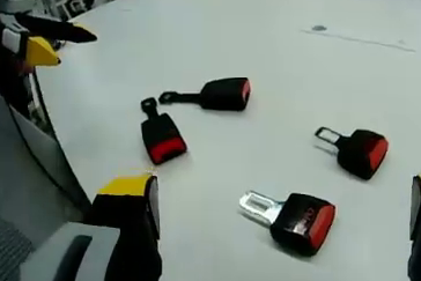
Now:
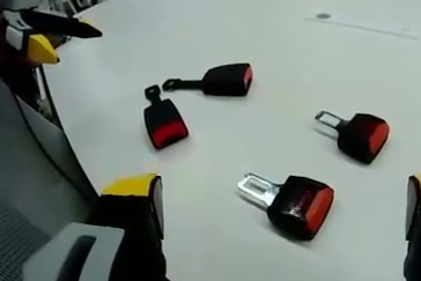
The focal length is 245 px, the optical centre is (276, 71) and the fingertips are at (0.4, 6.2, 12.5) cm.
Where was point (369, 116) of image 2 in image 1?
[368, 132]
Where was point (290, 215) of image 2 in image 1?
[294, 233]
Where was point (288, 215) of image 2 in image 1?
[291, 232]
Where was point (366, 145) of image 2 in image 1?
[365, 161]
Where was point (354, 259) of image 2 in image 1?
[357, 273]
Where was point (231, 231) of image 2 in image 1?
[235, 248]
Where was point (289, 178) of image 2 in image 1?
[291, 196]
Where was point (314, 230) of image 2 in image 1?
[316, 246]
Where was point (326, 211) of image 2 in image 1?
[328, 227]
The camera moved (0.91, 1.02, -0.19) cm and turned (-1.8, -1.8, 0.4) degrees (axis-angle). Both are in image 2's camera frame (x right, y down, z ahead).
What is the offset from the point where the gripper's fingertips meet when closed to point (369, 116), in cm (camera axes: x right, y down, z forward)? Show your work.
Match in image 1: (368, 132)
Lens distortion: small
Without the rotation = (368, 132) rotated by (1.8, 1.8, -0.4) degrees = (377, 124)
Disparity in x = 377 - 369 = 8 px, too small to triangulate
Depth ~ 27.1 cm
Right of the camera ~ 10.9 cm
Down from the camera ~ 5.3 cm
Offset = (right, down, depth) - fingertips = (10.9, 5.3, 27.1) - (0.4, 6.2, 12.5) = (10.5, -0.9, 14.6) cm
Between the fingers? no
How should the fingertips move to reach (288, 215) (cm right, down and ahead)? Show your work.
Match in image 1: (291, 232)
Lens distortion: too large to triangulate
Depth ~ 17.9 cm
Right of the camera ~ 1.0 cm
Down from the camera ~ 12.0 cm
Offset = (right, down, depth) - fingertips = (1.0, 12.0, 17.9) - (0.4, 6.2, 12.5) = (0.6, 5.8, 5.4) cm
Between the fingers? no
